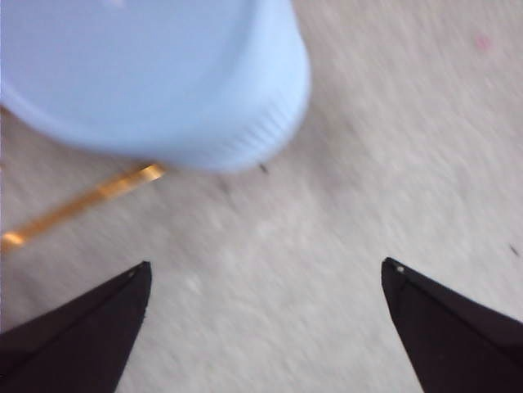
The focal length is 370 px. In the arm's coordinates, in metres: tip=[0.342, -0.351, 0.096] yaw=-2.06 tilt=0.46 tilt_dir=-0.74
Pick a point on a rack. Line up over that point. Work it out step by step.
Rack: pixel (82, 204)
Where the gripper would land: (250, 257)
Gap right in the image ≈ -0.091 m
Gap up in the image ≈ 0.030 m
Image right, in the arm's axes = (cos(yaw), sin(yaw)) = (cos(-2.06), sin(-2.06)) = (-0.470, -0.883)
Image up, in the arm's axes = (-sin(yaw), cos(yaw)) = (0.883, -0.470)
Move = gap right · image right + gap up · image up = -0.091 · (-0.470, -0.883) + 0.030 · (0.883, -0.470) = (0.069, 0.066) m
Goal = tip + move = (0.342, -0.351) + (0.069, 0.066) = (0.411, -0.285) m
Length of the move = √(0.069² + 0.066²) = 0.095 m
Lined up already (within 0.02 m)? 0.095 ≥ 0.02, so no
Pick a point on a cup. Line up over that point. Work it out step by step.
Cup: pixel (155, 73)
Where the gripper would land: (250, 257)
Gap right in the image ≈ -0.031 m
Gap up in the image ≈ 0.049 m
Image right, in the arm's axes = (cos(yaw), sin(yaw)) = (cos(-2.06), sin(-2.06)) = (-0.470, -0.883)
Image up, in the arm's axes = (-sin(yaw), cos(yaw)) = (0.883, -0.470)
Move = gap right · image right + gap up · image up = -0.031 · (-0.470, -0.883) + 0.049 · (0.883, -0.470) = (0.058, 0.004) m
Goal = tip + move = (0.342, -0.351) + (0.058, 0.004) = (0.400, -0.347) m
Length of the move = √(0.058² + 0.004²) = 0.058 m
Lined up already (within 0.02 m)? 0.058 ≥ 0.02, so no
